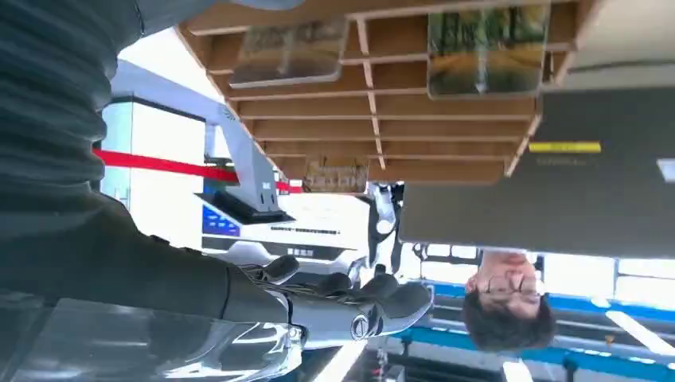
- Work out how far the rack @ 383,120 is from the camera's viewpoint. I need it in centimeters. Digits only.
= 25.6
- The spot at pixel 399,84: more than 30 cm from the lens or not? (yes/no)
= No.
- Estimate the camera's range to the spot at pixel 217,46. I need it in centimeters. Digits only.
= 21.0
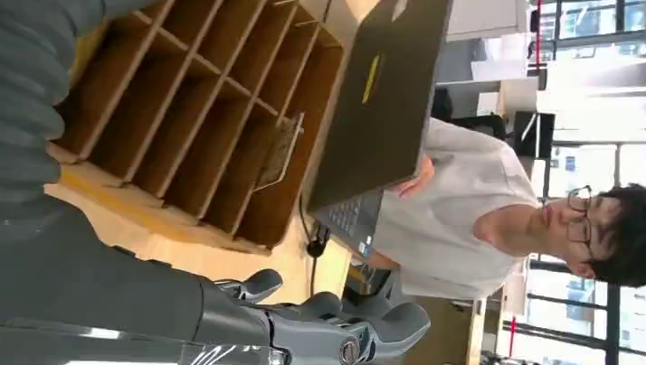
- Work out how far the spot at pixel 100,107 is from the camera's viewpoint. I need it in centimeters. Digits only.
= 22.9
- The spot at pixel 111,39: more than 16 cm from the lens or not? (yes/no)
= Yes.
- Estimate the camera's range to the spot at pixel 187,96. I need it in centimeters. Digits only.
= 28.0
